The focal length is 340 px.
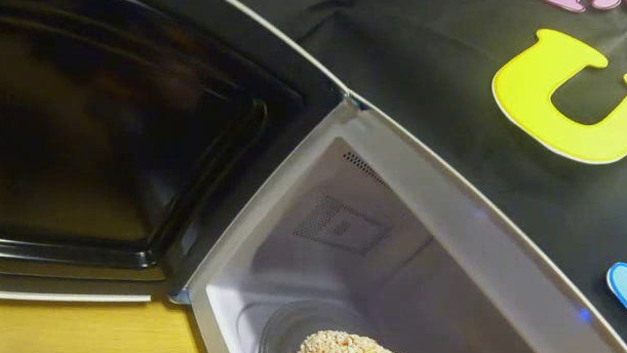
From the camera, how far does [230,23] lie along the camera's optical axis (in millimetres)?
136

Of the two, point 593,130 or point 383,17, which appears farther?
point 383,17

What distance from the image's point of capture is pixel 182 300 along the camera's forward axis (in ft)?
0.772

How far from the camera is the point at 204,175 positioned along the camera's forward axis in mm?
210

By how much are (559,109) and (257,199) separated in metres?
0.507

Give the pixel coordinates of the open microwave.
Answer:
(326,243)

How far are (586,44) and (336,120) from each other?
2.106ft

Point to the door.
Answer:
(70, 151)

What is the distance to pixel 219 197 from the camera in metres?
0.217

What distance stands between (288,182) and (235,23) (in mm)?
112

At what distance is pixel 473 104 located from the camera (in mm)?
526

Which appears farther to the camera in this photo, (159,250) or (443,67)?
(443,67)

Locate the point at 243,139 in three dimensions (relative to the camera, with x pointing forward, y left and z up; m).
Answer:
(0.202, 0.044, 0.028)

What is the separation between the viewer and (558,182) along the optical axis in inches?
15.42

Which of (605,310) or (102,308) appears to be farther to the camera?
(605,310)

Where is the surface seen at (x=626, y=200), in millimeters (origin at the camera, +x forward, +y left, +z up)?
(316, -447, -4)

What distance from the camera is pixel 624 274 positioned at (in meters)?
0.276

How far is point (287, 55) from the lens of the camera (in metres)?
0.162

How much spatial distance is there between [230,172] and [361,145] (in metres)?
0.090
